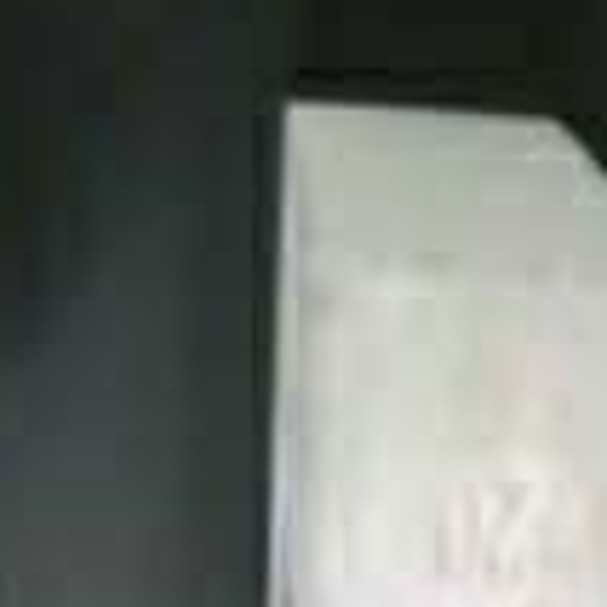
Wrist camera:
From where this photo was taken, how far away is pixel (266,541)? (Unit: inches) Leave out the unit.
4.2
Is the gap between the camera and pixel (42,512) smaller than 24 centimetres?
yep
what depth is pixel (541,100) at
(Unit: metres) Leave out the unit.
0.100
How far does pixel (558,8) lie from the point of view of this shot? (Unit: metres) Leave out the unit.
0.098
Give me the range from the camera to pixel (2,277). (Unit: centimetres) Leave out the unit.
9.9
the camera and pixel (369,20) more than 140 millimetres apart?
nope
